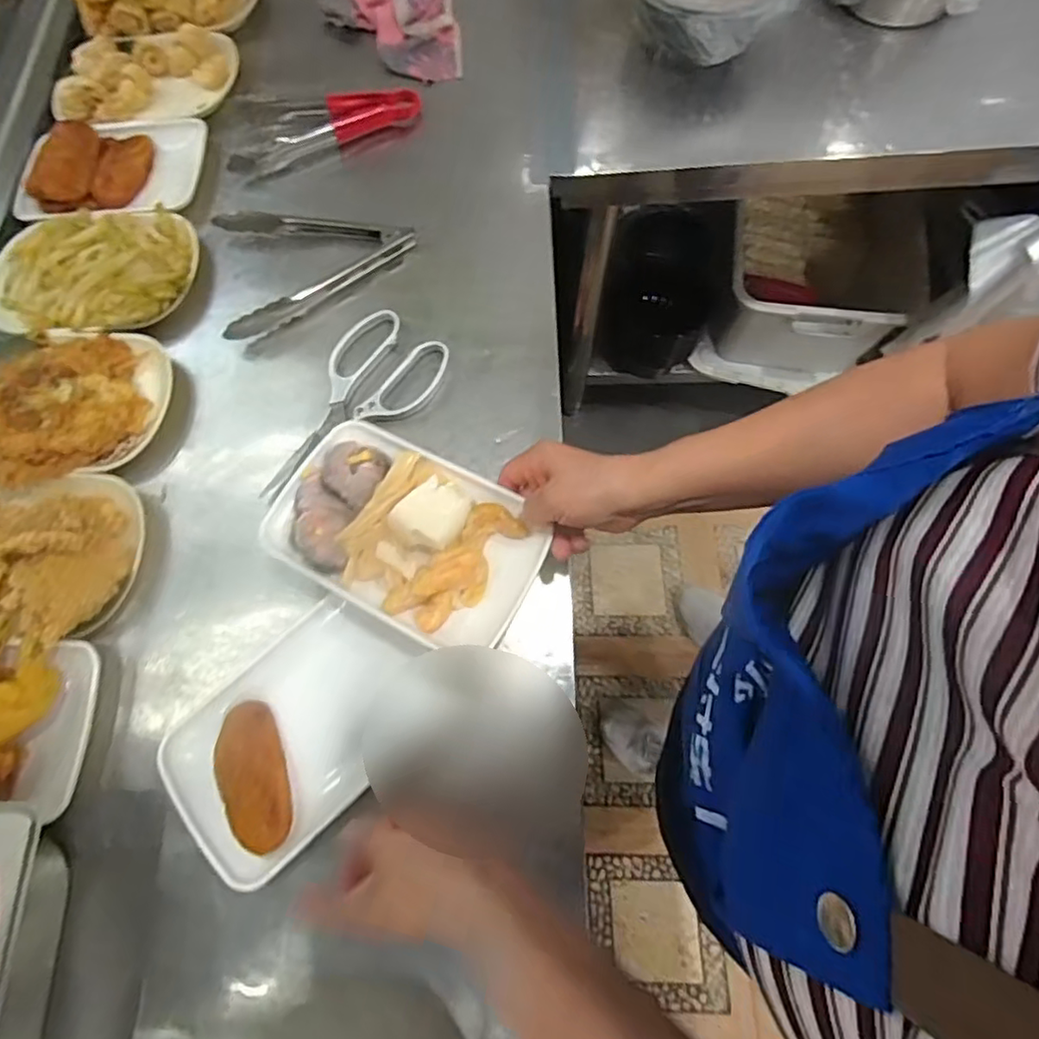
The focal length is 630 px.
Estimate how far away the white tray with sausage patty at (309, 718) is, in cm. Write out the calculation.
Edge pixels: (188, 833), (410, 643)
Physical span across the view ≈ 22.5 cm
Apparent span = √((410 - 188)² + (833 - 643)²) = 292 px
Depth = focal length · physical span / apparent span = 630 · 22.5 / 292 = 48.5 cm
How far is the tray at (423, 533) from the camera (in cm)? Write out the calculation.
Edge pixels: (293, 474), (523, 600)
Physical span across the view ≈ 20.1 cm
Apparent span = √((523 - 293)² + (600 - 474)²) = 262 px
Depth = focal length · physical span / apparent span = 630 · 20.1 / 262 = 48.3 cm
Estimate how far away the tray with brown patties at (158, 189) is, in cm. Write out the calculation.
Edge pixels: (20, 177), (204, 163)
Physical span across the view ≈ 20.8 cm
Apparent span = √((204 - 20)² + (177 - 163)²) = 185 px
Depth = focal length · physical span / apparent span = 630 · 20.8 / 185 = 70.8 cm
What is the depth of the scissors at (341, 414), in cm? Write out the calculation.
Edge pixels: (391, 310), (269, 504)
Physical span across the view ≈ 21.1 cm
Apparent span = √((391 - 269)² + (504 - 310)²) = 229 px
Depth = focal length · physical span / apparent span = 630 · 21.1 / 229 = 58.0 cm
